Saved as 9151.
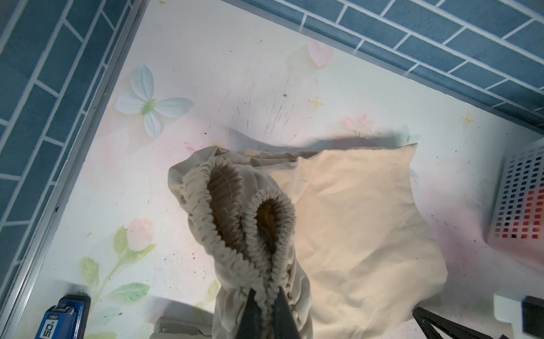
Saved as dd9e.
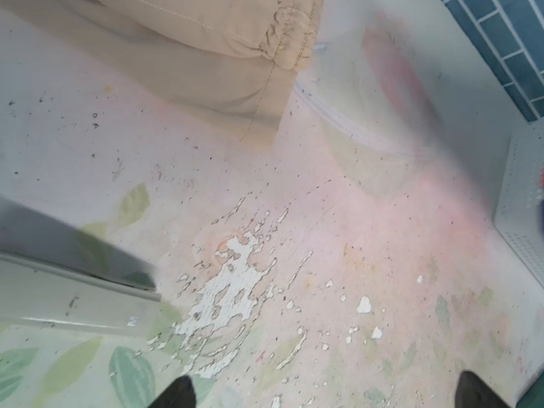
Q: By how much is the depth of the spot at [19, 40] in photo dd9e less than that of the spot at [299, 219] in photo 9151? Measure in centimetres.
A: 9.2cm
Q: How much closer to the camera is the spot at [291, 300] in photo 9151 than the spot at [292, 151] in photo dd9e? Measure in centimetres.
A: 22.2cm
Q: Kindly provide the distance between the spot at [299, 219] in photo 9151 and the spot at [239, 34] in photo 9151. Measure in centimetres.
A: ~33.4cm
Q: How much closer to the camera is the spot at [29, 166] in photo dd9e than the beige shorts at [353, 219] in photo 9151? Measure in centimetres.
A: 11.0cm
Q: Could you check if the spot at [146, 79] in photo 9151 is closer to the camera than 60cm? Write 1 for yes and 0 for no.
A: 1
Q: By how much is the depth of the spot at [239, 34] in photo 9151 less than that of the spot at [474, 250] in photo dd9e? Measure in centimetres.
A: 11.6cm
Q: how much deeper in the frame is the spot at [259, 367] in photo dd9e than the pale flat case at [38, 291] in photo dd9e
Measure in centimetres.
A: ~9.9cm
